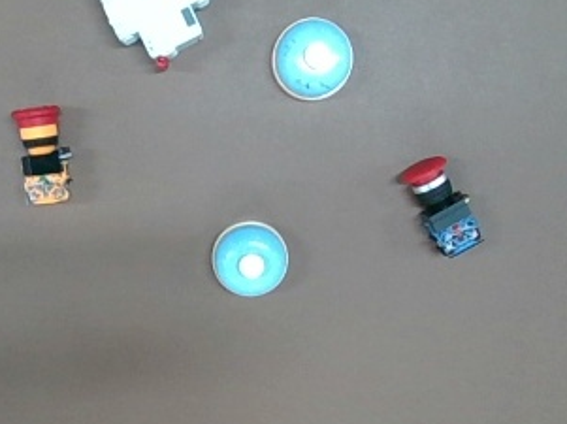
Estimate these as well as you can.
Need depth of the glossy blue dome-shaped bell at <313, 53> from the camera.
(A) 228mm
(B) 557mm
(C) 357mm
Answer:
(B)
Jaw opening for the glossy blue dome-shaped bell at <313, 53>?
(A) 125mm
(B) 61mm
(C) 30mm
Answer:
(B)
